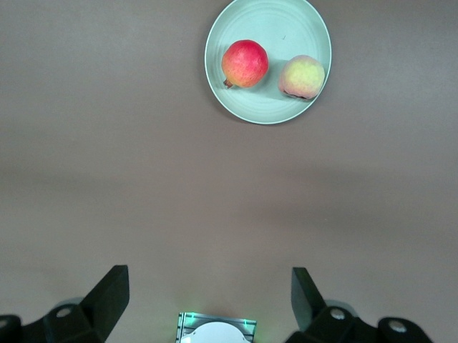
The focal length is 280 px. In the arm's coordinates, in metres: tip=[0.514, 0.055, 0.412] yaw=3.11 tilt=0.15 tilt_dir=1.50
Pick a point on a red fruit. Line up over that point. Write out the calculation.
Red fruit: pixel (245, 61)
Where the gripper would land: (224, 148)
Offset right in the picture ~ 0.037 m
Offset up in the picture ~ 0.156 m
Picture right, in the arm's axes = (cos(yaw), sin(yaw)) = (cos(3.11), sin(3.11)) = (-1.000, 0.032)
Picture up, in the arm's axes = (-sin(yaw), cos(yaw)) = (-0.032, -1.000)
Move = offset right * picture right + offset up * picture up = 0.037 * (-1.000, 0.032) + 0.156 * (-0.032, -1.000) = (-0.042, -0.155) m
New position = tip + move = (0.514, 0.055) + (-0.042, -0.155) = (0.472, -0.100) m
Distance to move = sqrt((-0.042)**2 + (-0.155)**2) = 0.161 m
Lined up already (within 0.02 m)? 0.161 >= 0.02, so no
